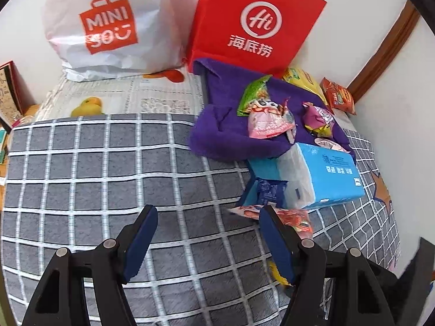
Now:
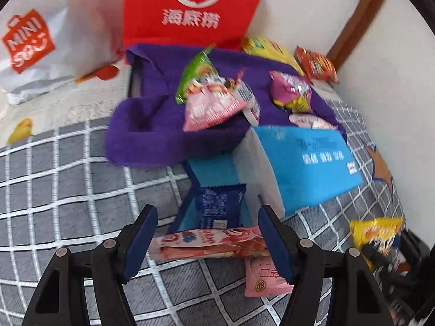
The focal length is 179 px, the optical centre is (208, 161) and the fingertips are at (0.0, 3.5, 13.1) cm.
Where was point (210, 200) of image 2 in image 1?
[267, 187]
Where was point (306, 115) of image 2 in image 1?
[328, 140]
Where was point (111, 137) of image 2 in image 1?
[198, 132]
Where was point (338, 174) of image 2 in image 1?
[347, 184]
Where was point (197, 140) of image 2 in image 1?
[259, 146]
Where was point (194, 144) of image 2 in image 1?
[257, 148]
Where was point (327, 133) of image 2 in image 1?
[342, 155]
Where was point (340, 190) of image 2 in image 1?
[348, 195]
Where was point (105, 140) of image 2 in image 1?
[192, 133]
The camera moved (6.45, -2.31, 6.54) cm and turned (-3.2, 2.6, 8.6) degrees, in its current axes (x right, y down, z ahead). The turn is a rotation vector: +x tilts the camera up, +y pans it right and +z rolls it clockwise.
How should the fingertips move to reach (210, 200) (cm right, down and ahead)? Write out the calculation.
In image 1: (267, 187)
Lens distortion: too large to triangulate
Depth by eye ≈ 15.3 cm
Right of the camera = (x − centre x) × depth ÷ focal length = (210 − 208) × 15.3 ÷ 179 = 0.2 cm
Down from the camera = (y − centre y) × depth ÷ focal length = (200 − 161) × 15.3 ÷ 179 = 3.3 cm
From the fingertips = (right, down, depth) − fingertips = (0.2, 3.3, 15.3) − (0.0, 3.5, 13.1) = (0.2, -0.2, 2.2) cm
If I closed now, would that point be between the fingertips? no
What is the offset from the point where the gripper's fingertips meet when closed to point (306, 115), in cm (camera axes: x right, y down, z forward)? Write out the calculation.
In image 1: (328, 140)
Lens distortion: too large to triangulate
Depth by eye ≈ 24.9 cm
Right of the camera ≈ 15.9 cm
Down from the camera ≈ -7.4 cm
From the fingertips = (right, down, depth) − fingertips = (15.9, -7.4, 24.9) − (0.0, 3.5, 13.1) = (15.9, -10.9, 11.8) cm
If I closed now, would that point be between the fingertips? no
